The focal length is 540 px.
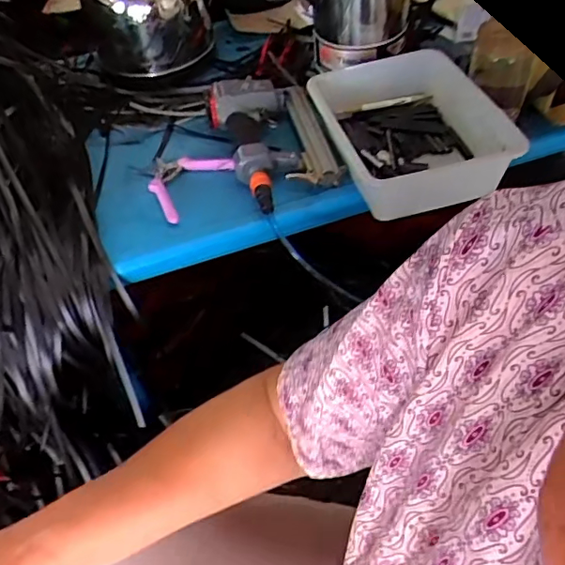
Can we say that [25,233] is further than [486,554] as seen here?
Yes

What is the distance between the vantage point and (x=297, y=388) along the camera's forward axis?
38.9 cm

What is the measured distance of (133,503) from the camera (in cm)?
34.9

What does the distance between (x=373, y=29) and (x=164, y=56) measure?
37.1 cm

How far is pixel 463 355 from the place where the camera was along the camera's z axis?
265 mm

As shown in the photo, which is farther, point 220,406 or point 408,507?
point 220,406

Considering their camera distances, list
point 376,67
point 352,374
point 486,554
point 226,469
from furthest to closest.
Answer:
point 376,67
point 226,469
point 352,374
point 486,554

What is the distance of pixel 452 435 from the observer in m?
0.265

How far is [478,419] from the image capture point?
0.256 m

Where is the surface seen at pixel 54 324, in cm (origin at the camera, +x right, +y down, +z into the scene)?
(-28.4, 5.2, 67.9)

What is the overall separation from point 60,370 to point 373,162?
0.496 meters

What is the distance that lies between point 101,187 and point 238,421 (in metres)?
0.500

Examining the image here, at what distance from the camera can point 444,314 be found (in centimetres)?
27.2

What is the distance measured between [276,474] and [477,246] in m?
0.251

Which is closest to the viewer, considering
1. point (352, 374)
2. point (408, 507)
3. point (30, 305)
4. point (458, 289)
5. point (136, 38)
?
point (458, 289)

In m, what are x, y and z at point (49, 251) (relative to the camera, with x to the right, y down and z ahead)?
(-0.297, -0.039, 0.694)

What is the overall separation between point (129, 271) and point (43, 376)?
0.169m

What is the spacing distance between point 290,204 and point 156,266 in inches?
7.65

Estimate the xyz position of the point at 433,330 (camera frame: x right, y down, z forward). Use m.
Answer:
(0.077, 0.025, 0.277)

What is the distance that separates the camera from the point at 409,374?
303 mm

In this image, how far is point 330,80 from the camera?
0.800 m

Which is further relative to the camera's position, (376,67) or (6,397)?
(376,67)

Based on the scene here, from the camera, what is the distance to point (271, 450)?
0.414 m
